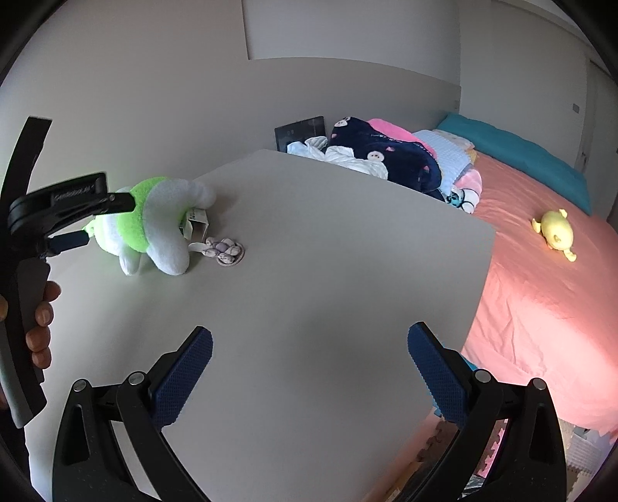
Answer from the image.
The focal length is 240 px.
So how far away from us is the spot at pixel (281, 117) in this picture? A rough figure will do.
Roughly 493mm.

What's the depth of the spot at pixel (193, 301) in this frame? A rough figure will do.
The spot at pixel (193, 301) sits about 203mm away.

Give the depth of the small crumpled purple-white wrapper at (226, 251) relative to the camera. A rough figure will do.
It's 237mm away.

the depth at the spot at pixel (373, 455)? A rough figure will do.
It's 106mm away.

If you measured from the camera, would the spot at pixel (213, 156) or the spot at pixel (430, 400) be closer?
Going with the spot at pixel (430, 400).

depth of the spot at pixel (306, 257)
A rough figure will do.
Roughly 233mm.

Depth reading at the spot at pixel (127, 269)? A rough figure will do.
Roughly 211mm from the viewpoint.

